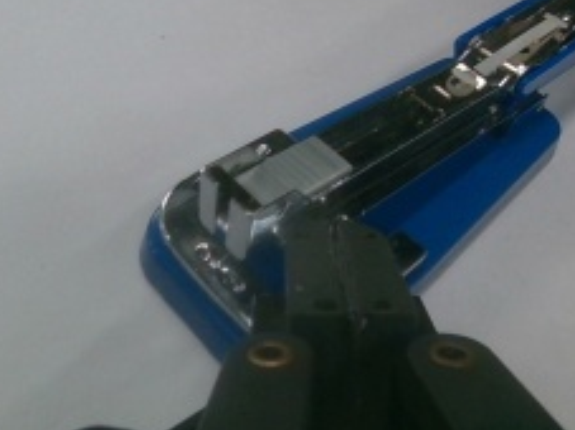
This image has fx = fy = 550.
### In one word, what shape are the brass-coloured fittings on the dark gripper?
Round

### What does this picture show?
A dark gripper is reaching over an opened blue stapler with staples inside, lying on a pale surface.

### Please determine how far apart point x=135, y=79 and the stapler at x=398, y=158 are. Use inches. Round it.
4 in

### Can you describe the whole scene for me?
An open blue stapler with shiny metal parts lies diagonally on a plain, pale surface, with a short strip of staples near its front end. The dark jaws of a gripper come in from the bottom of the view and meet near the stapler's front. Nothing else stands out on the surface around it.

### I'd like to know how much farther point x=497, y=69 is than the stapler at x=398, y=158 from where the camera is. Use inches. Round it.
1 in

